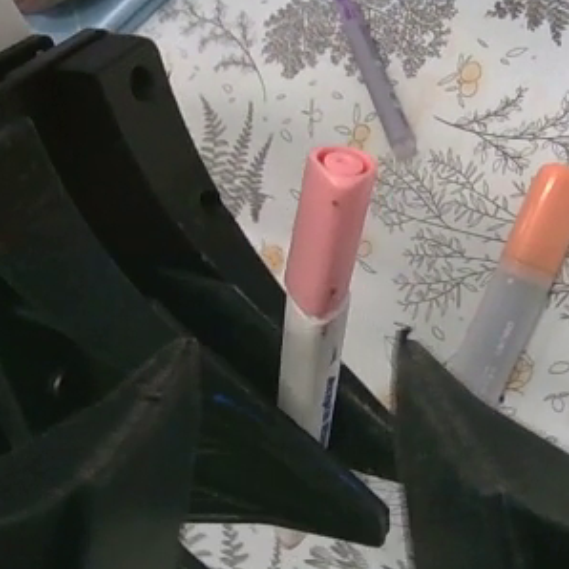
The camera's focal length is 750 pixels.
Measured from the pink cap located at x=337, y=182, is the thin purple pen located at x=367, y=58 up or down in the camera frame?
up
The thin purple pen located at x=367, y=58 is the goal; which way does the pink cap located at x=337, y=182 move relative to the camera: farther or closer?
farther
